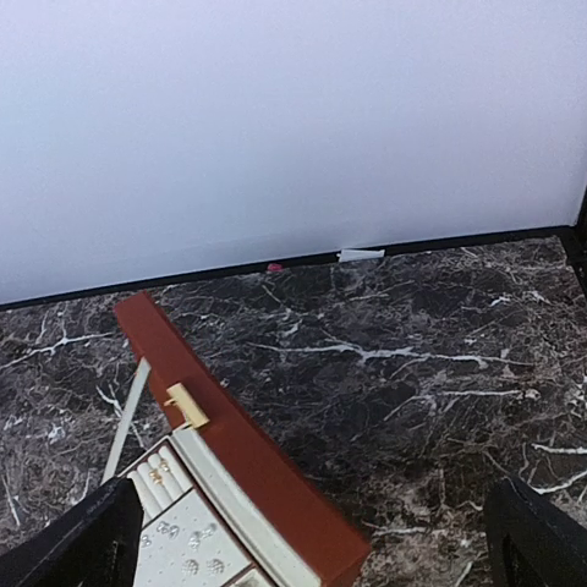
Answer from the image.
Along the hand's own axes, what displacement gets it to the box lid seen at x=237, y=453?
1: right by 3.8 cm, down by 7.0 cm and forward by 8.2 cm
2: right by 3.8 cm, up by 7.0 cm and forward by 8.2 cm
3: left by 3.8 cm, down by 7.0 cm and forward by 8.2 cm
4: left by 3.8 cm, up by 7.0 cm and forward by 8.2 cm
3

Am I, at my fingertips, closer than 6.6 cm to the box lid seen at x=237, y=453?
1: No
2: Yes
1

